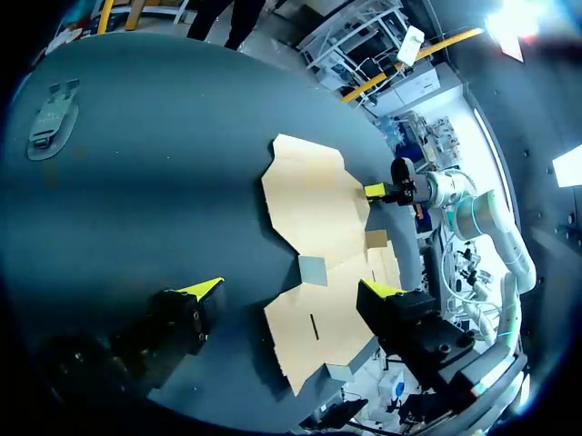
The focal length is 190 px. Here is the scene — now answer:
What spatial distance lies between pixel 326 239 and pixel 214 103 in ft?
0.859

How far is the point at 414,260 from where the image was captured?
0.586 m

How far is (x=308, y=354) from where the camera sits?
0.678 feet

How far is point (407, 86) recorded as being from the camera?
8.785 feet

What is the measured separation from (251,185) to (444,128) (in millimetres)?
5118

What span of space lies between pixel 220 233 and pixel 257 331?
11.4 centimetres

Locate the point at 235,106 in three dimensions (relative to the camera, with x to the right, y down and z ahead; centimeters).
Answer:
(-8.6, -15.9, 24.6)

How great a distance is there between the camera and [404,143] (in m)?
3.587

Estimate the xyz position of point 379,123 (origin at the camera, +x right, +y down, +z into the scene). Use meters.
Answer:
(1.731, -1.783, 3.250)

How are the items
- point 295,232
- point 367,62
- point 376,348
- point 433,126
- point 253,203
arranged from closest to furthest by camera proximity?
1. point 253,203
2. point 295,232
3. point 376,348
4. point 367,62
5. point 433,126

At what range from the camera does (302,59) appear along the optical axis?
2319 mm

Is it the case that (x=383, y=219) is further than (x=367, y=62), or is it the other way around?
(x=367, y=62)

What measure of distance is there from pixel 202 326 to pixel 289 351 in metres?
0.173

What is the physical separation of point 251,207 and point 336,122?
0.358 meters

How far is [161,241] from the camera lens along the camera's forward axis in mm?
146

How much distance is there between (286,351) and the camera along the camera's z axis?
189 millimetres

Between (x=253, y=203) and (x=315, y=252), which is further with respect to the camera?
(x=315, y=252)

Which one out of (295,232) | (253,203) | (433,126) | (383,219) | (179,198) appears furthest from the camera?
(433,126)

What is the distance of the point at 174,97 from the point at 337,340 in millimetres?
422

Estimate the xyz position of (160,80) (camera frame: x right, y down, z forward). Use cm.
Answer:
(-18.4, -18.5, 17.0)

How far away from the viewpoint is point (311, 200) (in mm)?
290

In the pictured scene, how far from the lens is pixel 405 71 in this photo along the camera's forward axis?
243.4 centimetres

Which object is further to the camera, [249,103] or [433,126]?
[433,126]
